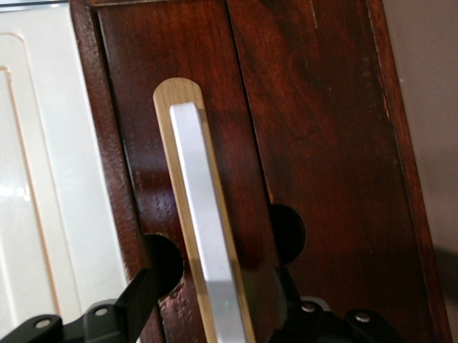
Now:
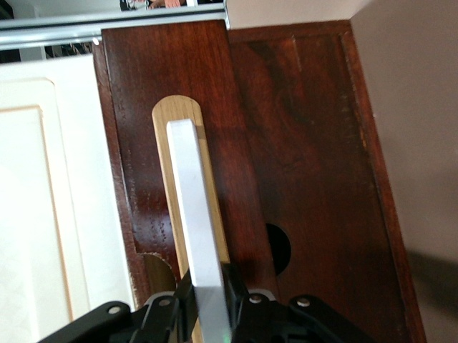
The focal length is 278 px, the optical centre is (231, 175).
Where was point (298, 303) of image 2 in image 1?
on the gripper
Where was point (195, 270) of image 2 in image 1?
[206, 261]
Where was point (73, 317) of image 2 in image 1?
[60, 314]
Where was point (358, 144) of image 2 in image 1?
[380, 114]
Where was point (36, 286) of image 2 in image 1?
[15, 280]
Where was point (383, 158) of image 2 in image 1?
[408, 129]
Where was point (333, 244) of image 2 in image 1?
[352, 226]
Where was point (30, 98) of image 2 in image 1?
out of view
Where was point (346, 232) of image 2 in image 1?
[366, 213]
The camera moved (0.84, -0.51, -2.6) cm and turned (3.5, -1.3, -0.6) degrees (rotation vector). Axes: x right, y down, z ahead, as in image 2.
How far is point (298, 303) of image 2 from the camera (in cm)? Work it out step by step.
Same point in image 1: it moves with the camera, so can't triangulate
Estimated depth ≈ 10.9 cm
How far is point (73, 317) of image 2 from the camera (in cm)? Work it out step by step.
Same point in image 1: (60, 314)
Lens distortion: small
With the camera's turn undone = (60, 314) rotated by (-3.5, 1.3, 0.6) degrees = (62, 332)
Parallax in y = 332 - 317 = 15 px
Pixels from centre = 332 - 175 = 157 px
Depth = (focal length * move down - pixels from centre * move ahead) / parallax = (278 * (-0.51) - 157 * (-2.6)) / 15 = (-141.78 - (-408.2)) / 15 = 266.42 / 15 = 17.8 cm
